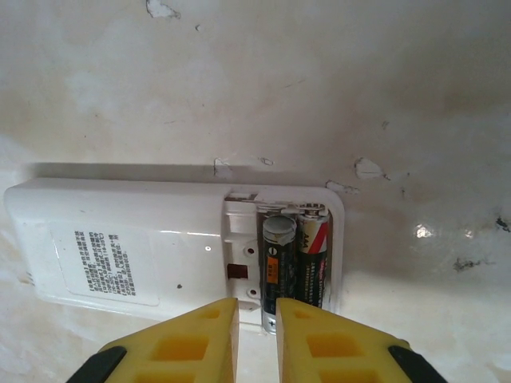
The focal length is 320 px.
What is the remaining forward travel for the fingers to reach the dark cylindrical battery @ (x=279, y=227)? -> The dark cylindrical battery @ (x=279, y=227): 0.4 in.
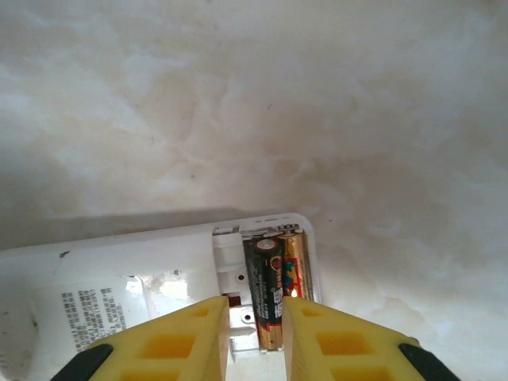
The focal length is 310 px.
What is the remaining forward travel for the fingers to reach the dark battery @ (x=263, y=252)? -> The dark battery @ (x=263, y=252): 0.8 in.
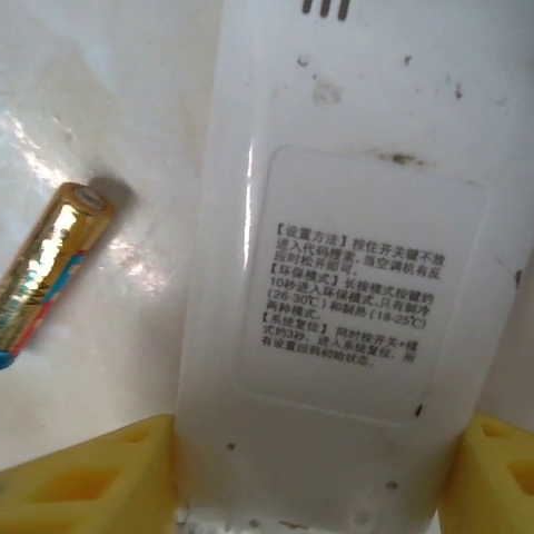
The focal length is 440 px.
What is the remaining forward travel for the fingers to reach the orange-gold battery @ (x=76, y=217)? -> The orange-gold battery @ (x=76, y=217): 0.3 in.
